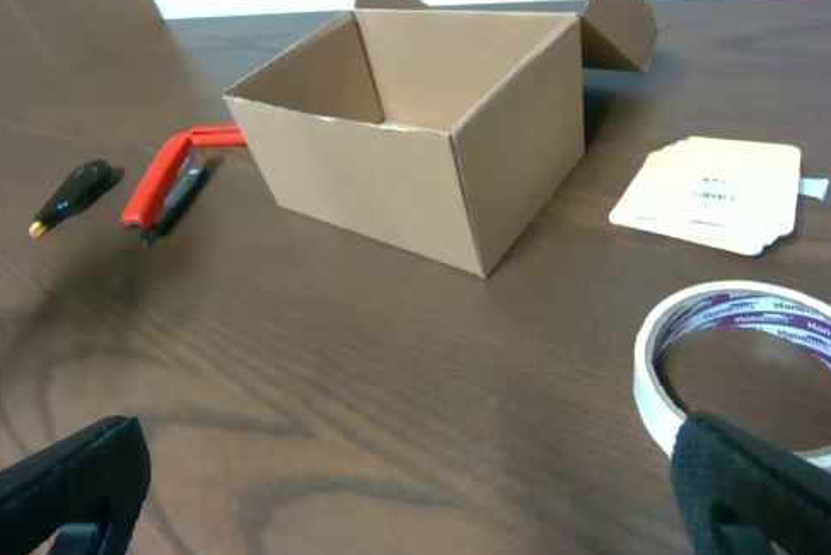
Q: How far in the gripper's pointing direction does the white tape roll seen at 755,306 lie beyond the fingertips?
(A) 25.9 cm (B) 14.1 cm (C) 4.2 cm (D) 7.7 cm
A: (B)
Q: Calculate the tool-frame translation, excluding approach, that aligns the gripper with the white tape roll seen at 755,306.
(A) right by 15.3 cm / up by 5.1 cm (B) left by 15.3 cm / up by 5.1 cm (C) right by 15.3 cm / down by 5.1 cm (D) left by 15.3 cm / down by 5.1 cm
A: (C)
